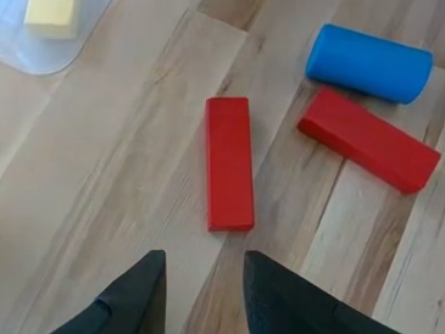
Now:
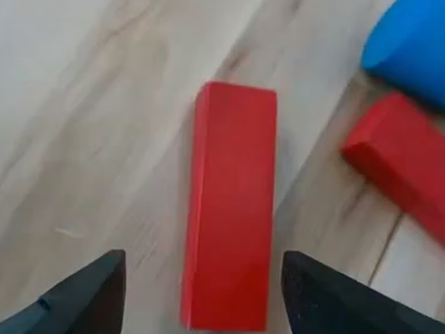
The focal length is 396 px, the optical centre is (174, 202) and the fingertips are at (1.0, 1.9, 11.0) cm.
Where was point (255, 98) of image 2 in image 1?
[235, 103]
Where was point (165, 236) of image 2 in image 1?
[196, 184]
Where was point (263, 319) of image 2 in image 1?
[253, 217]
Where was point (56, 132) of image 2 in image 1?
[131, 137]
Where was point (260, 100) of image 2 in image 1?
[238, 104]
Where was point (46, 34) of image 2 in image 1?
[121, 89]
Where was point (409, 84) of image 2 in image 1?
[338, 81]
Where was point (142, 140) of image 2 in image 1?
[177, 135]
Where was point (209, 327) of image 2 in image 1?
[222, 225]
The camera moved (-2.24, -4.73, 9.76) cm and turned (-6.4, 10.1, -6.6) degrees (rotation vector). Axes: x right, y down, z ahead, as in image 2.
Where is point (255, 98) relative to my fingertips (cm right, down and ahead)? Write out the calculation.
Match in image 1: (235, 103)
Lens distortion: small
Without the rotation = (235, 103) rotated by (6.4, -10.1, 6.6) degrees = (179, 60)
Parallax in x = 179 - 255 = -76 px
Pixels from centre = 179 - 174 = 5 px
Depth = (focal length * move right - pixels from centre * move ahead) / parallax = (396 * (-2.24) - 5 * 9.76) / (-76) = (-887.04 - 48.8) / (-76) = -935.84 / (-76) = 12.3 cm
Right of the camera = (x - centre x) * depth / focal length = (255 - 174) * 12.3 / 396 = 2.5 cm
Down from the camera = (y - centre y) * depth / focal length = (98 - 202) * 12.3 / 396 = -3.2 cm
From the fingertips = (right, down, depth) - fingertips = (2.5, -3.2, 12.3) - (1.0, 1.9, 11.0) = (1.5, -5.1, 1.3) cm
Between the fingers? no
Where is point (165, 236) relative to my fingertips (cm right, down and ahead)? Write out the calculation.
Match in image 1: (196, 184)
Lens distortion: small
Without the rotation = (196, 184) rotated by (6.4, -10.1, 6.6) degrees = (130, 138)
Parallax in y = 138 - 236 = -98 px
Pixels from centre = 138 - 202 = -64 px
Depth = (focal length * move down - pixels from centre * move ahead) / parallax = (396 * (-4.73) - (-64) * 9.76) / (-98) = (-1873.08 - (-624.64)) / (-98) = -1248.44 / (-98) = 12.7 cm
Right of the camera = (x - centre x) * depth / focal length = (165 - 174) * 12.7 / 396 = -0.3 cm
Down from the camera = (y - centre y) * depth / focal length = (236 - 202) * 12.7 / 396 = 1.1 cm
From the fingertips = (right, down, depth) - fingertips = (-0.3, 1.1, 12.7) - (1.0, 1.9, 11.0) = (-1.3, -0.8, 1.7) cm
Between the fingers? no
